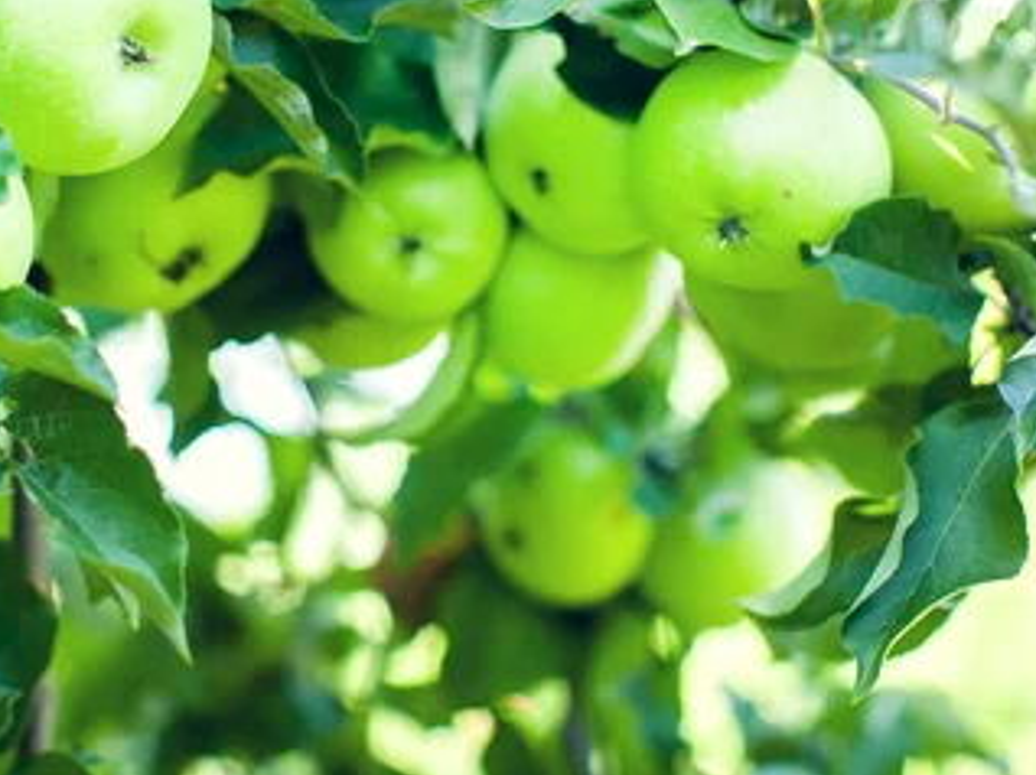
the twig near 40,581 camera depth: 35.8 inches
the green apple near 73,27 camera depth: 28.6 inches
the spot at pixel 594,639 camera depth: 45.6 inches
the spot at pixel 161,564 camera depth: 28.4 inches
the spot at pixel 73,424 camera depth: 28.9 inches
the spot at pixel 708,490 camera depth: 42.9 inches
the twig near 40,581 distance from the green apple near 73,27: 9.7 inches
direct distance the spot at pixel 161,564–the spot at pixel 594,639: 18.5 inches
